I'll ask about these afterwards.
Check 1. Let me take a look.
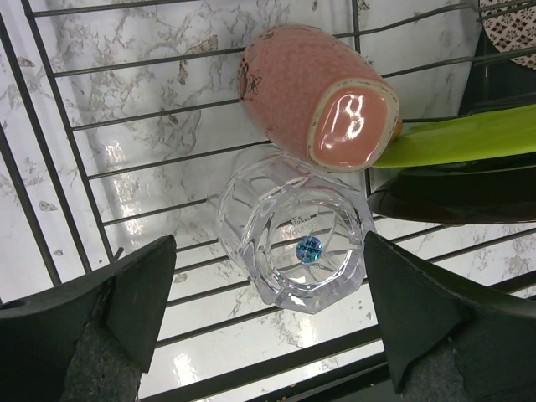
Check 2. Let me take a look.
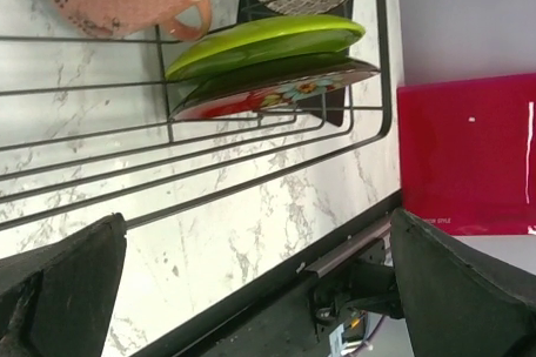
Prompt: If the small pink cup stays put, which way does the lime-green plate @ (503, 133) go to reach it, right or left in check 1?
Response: left

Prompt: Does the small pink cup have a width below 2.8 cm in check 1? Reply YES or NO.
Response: NO

